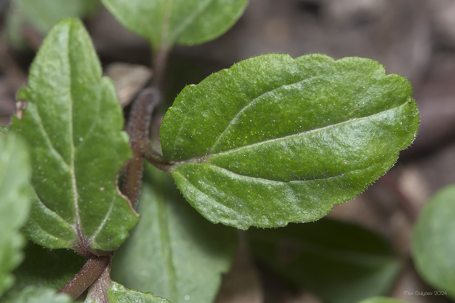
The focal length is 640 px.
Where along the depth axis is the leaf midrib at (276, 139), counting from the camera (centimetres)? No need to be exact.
6 cm.
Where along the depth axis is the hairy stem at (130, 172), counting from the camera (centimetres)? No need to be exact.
7 cm.
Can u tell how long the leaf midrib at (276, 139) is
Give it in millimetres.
Estimated 24 mm.
